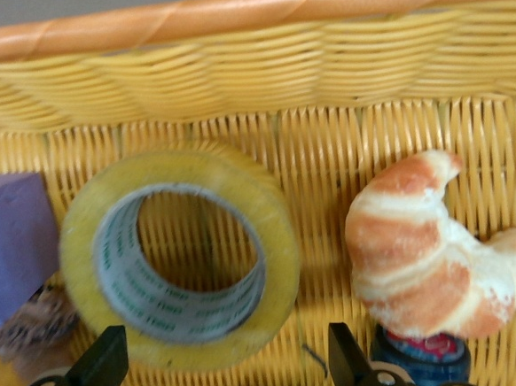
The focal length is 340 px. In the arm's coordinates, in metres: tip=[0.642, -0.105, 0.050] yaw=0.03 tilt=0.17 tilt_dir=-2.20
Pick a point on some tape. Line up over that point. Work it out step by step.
Tape: pixel (178, 256)
Going straight down, the gripper lands at: (231, 319)
Gap right in the picture ≈ -0.038 m
Gap up in the picture ≈ 0.017 m
Picture right, in the arm's axes = (cos(yaw), sin(yaw)) = (cos(0.03), sin(0.03)) = (1.000, 0.030)
Picture up, in the arm's axes = (-sin(yaw), cos(yaw)) = (-0.030, 1.000)
Move = gap right × picture right + gap up × picture up = -0.038 × (1.000, 0.030) + 0.017 × (-0.030, 1.000) = (-0.039, 0.016) m
Goal = tip + move = (0.642, -0.105) + (-0.039, 0.016) = (0.603, -0.089) m
Length of the move = √((-0.039)² + 0.016²) = 0.042 m
Lined up before moving (within 0.02 m)? 0.042 ≥ 0.02, so no
